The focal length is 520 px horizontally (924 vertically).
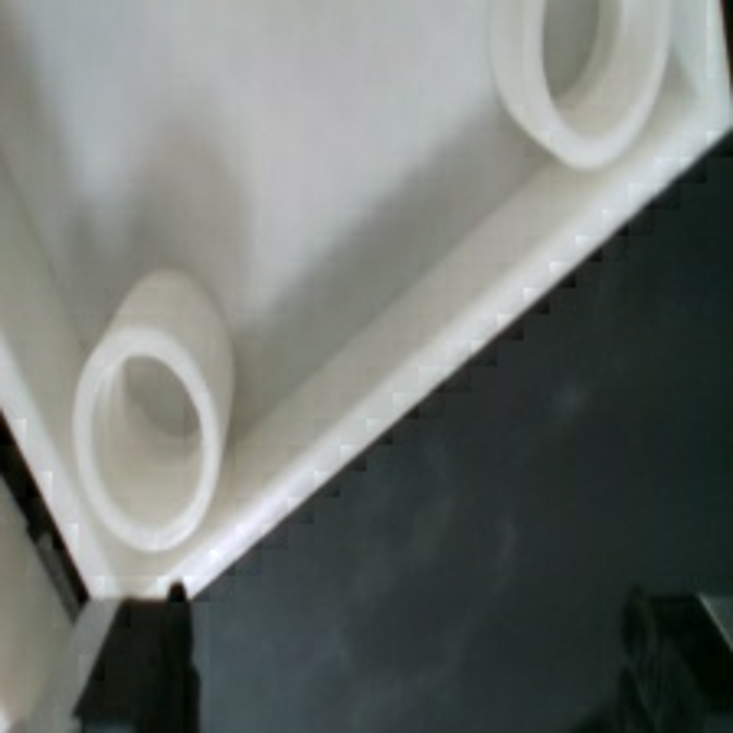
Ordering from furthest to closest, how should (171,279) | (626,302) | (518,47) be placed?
1. (626,302)
2. (171,279)
3. (518,47)

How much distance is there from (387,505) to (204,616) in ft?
0.20

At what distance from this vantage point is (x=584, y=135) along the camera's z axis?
11.5 centimetres

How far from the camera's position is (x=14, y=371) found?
0.12 metres

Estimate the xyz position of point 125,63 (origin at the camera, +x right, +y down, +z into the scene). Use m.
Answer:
(-0.061, -0.041, 0.129)

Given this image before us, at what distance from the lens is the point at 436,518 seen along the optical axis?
16.5 centimetres

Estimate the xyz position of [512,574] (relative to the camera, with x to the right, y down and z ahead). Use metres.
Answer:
(0.047, 0.040, 0.172)

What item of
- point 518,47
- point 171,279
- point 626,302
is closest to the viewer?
point 518,47

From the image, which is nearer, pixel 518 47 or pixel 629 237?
pixel 518 47

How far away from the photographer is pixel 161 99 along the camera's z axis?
131mm

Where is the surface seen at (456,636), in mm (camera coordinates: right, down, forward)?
(29, 52, 175)

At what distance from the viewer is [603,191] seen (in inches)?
4.68

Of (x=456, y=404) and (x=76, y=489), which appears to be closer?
(x=76, y=489)

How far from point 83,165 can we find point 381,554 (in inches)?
4.12

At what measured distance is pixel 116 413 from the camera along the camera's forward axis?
0.13 m

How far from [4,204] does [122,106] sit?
33 millimetres

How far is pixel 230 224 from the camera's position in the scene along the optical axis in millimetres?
138

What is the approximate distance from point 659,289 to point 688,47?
0.169 ft

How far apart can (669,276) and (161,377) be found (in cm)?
14.9

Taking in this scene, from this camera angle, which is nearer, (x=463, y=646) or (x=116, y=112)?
(x=116, y=112)

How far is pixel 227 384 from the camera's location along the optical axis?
13.6 cm

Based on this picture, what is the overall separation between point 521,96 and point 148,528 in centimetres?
10.6

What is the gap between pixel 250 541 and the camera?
0.13 meters
